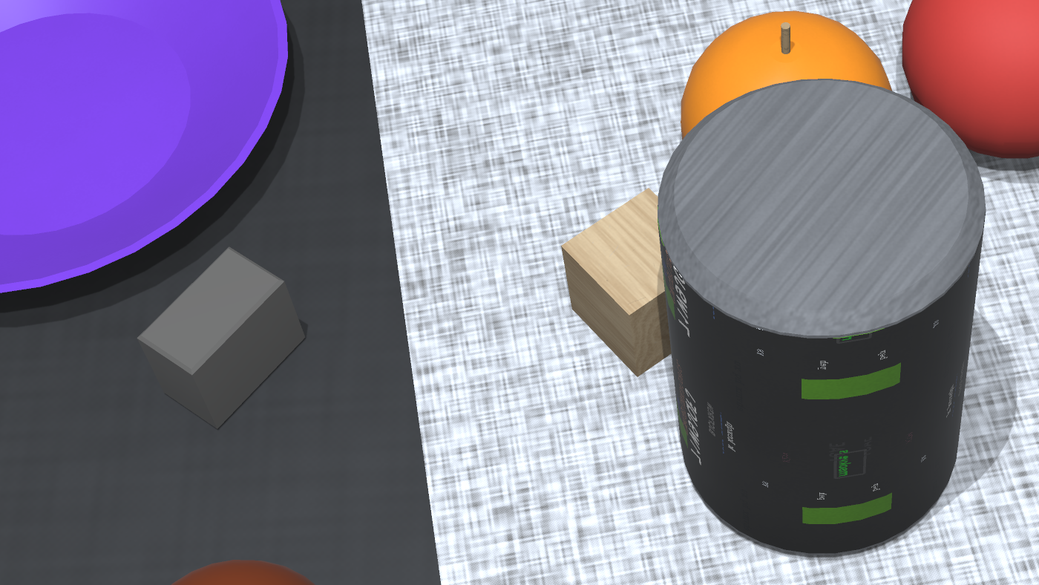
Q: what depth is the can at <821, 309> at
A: 43 cm
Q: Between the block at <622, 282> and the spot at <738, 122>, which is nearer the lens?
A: the spot at <738, 122>
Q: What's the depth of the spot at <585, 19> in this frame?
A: 64 cm
